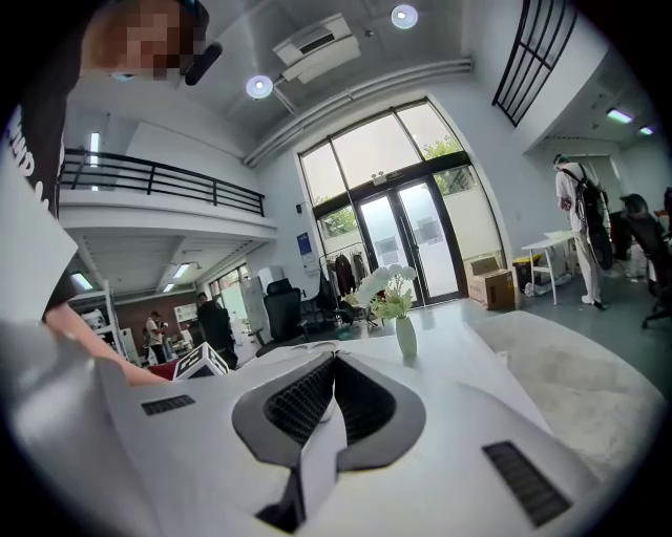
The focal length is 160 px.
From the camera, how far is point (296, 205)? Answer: roughly 3.47m
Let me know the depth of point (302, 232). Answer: roughly 3.48m
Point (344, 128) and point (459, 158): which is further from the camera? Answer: point (344, 128)
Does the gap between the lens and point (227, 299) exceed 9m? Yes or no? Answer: no
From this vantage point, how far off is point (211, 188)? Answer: roughly 2.57m
